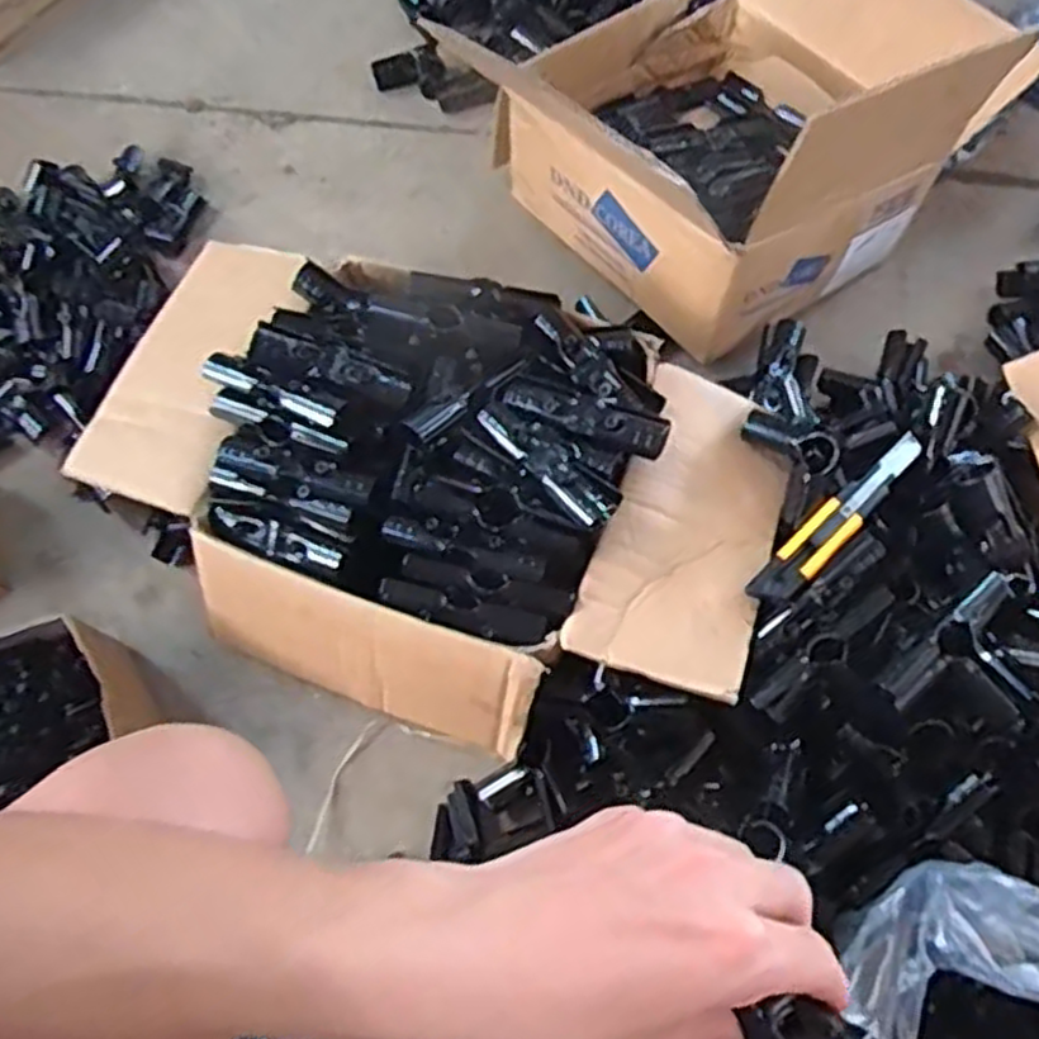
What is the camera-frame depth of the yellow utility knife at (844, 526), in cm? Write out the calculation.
Edges: (914, 434), (762, 600)
Actual size across the view ≈ 17.6 cm
Apparent size = sqrt((914 - 762)^2 + (600 - 434)^2) = 225 px
Focal length ≈ 900 px
Depth = focal length * actual size / apparent size = 900 * 17.6 / 225 = 70.4 cm
